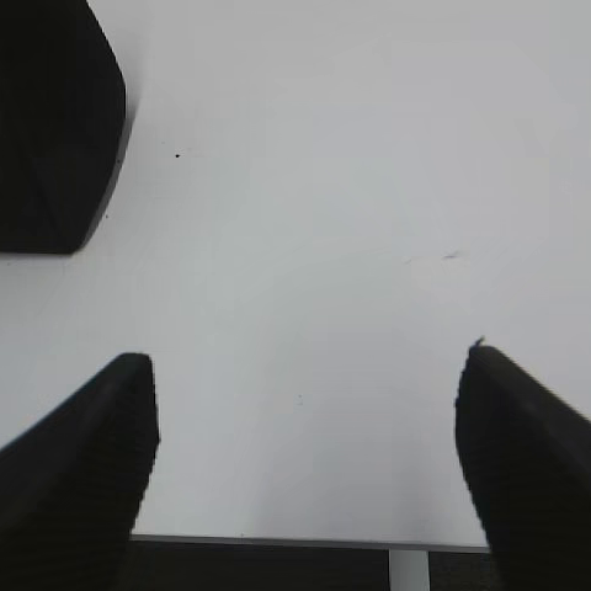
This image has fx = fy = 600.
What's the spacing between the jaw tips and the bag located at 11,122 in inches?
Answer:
Around 11.3 in
